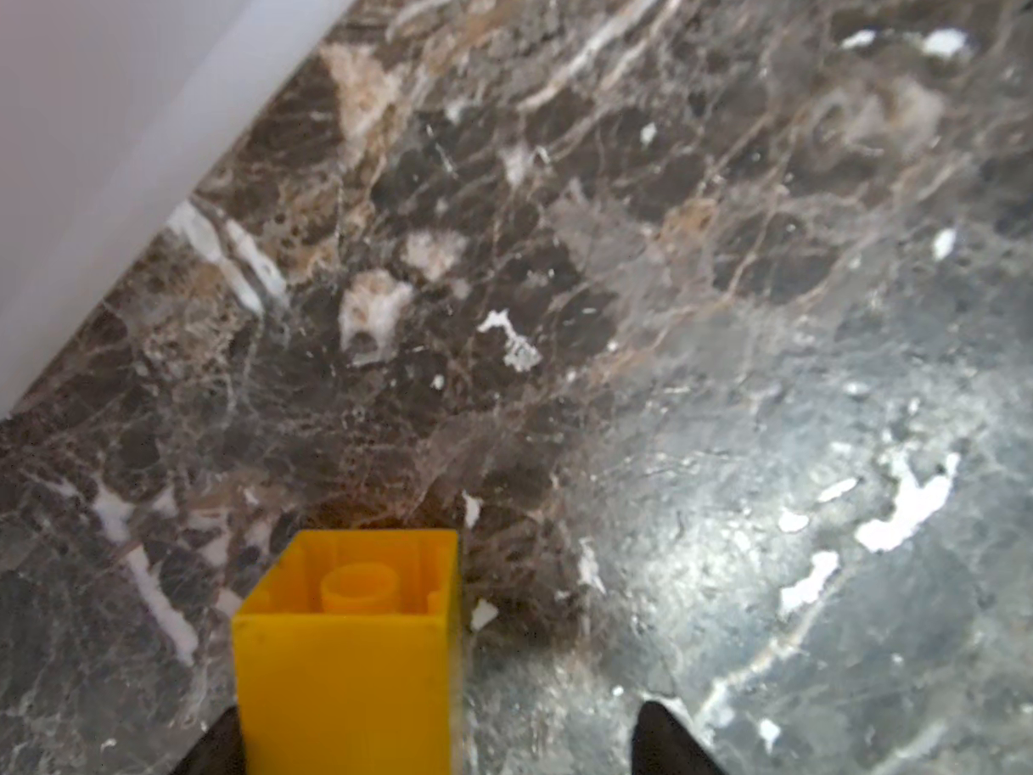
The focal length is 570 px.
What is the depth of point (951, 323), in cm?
9.7
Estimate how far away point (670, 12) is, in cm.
9.3
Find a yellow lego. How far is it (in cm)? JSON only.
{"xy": [345, 628], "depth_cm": 8.2}
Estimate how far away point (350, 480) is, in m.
0.11
